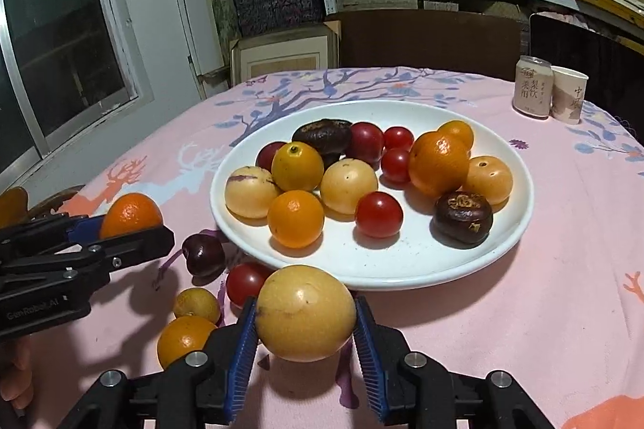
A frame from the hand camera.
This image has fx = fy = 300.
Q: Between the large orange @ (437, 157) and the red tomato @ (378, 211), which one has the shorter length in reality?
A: the red tomato
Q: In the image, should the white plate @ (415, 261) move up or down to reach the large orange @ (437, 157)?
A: up
